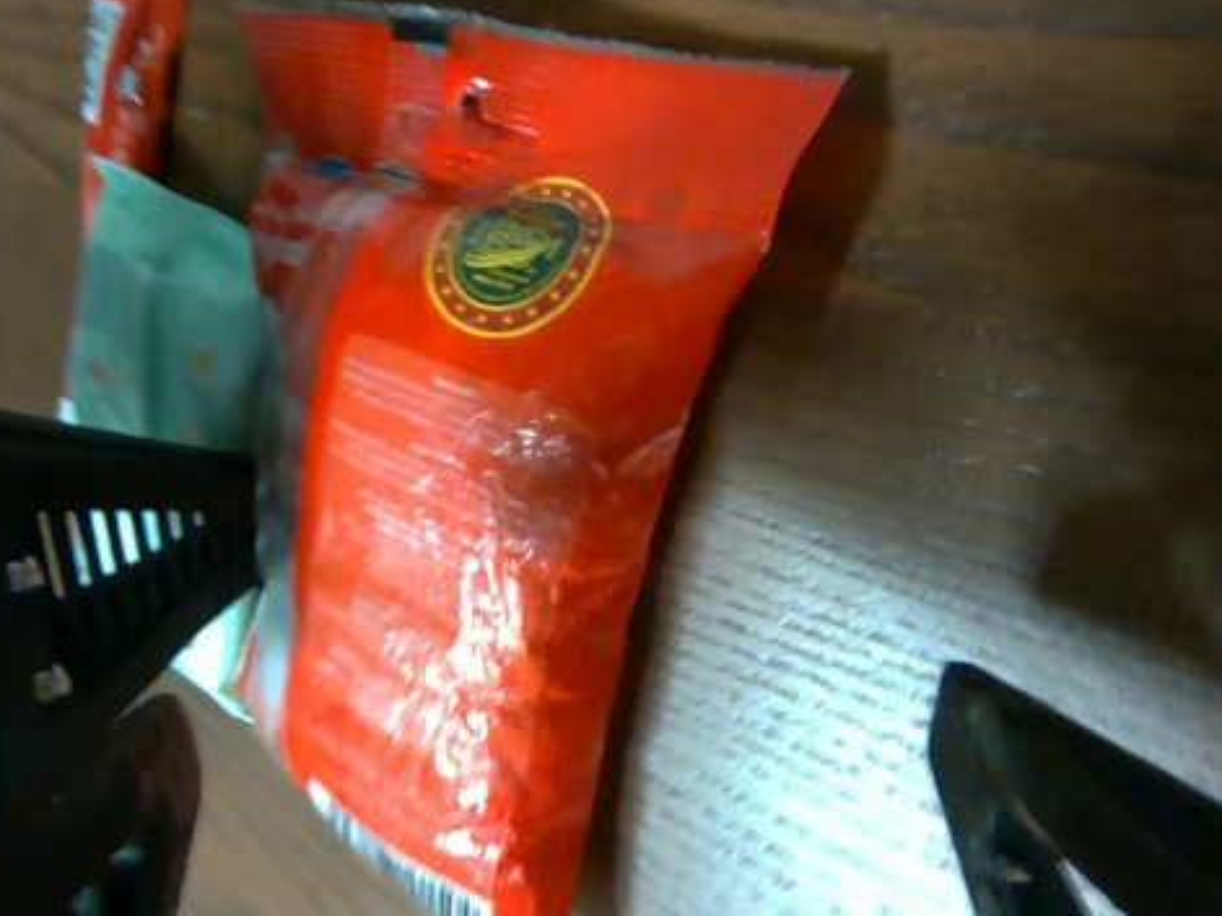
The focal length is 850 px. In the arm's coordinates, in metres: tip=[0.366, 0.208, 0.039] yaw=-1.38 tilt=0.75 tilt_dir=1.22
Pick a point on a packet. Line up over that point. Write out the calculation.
Packet: pixel (525, 177)
Spot straight below the gripper: (741, 647)
Offset right in the image ≈ -0.029 m
Offset up in the image ≈ 0.074 m
Image right, in the arm's axes = (cos(yaw), sin(yaw)) = (cos(-1.38), sin(-1.38)) = (0.190, -0.982)
Image up, in the arm's axes = (-sin(yaw), cos(yaw)) = (0.982, 0.190)
Move = offset right * image right + offset up * image up = -0.029 * (0.190, -0.982) + 0.074 * (0.982, 0.190) = (0.067, 0.043) m
New position = tip + move = (0.366, 0.208) + (0.067, 0.043) = (0.433, 0.251) m
Length of the move = sqrt(0.067^2 + 0.043^2) = 0.080 m
Lined up before the move (within 0.02 m)? 0.080 >= 0.02, so no
